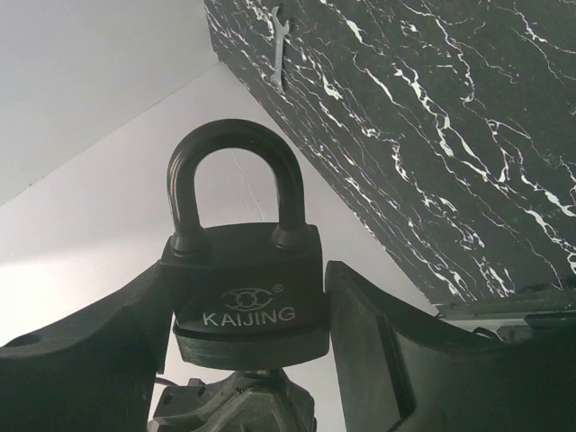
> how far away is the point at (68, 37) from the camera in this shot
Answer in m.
0.61
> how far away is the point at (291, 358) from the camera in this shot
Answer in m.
0.14
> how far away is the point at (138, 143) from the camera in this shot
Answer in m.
0.86
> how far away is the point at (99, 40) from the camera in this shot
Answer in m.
0.66
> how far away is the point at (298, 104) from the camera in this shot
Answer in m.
0.67
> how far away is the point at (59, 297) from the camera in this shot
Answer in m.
0.76
